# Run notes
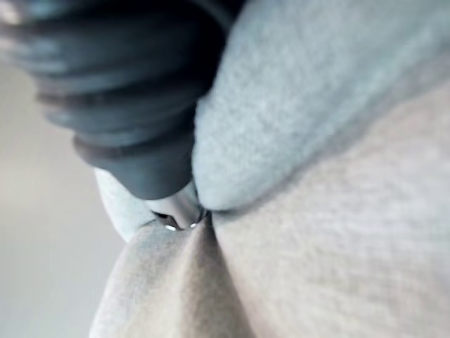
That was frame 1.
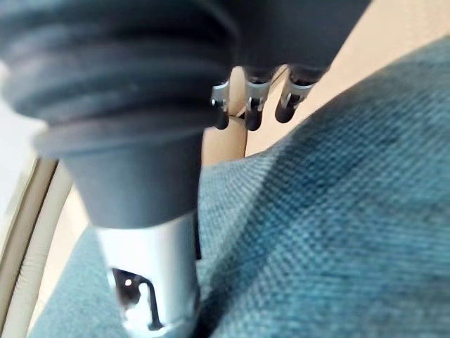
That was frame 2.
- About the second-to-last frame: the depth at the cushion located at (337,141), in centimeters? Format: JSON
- {"result_cm": 5.3}
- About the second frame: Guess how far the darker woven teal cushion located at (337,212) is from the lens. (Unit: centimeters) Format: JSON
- {"result_cm": 6.8}
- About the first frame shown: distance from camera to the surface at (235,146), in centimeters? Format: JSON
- {"result_cm": 6.6}
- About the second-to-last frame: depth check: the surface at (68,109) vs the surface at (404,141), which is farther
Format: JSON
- {"result": "surface at (68,109)"}
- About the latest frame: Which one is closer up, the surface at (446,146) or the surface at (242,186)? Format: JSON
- {"result": "surface at (446,146)"}
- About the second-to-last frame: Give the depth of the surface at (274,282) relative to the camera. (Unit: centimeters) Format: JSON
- {"result_cm": 6.2}
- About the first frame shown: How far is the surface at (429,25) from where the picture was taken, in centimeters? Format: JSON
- {"result_cm": 3.4}
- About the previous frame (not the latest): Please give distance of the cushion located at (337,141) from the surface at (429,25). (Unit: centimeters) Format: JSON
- {"result_cm": 2.6}
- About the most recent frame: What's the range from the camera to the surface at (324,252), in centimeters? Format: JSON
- {"result_cm": 6.4}
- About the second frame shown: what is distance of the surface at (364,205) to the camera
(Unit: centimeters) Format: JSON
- {"result_cm": 6.5}
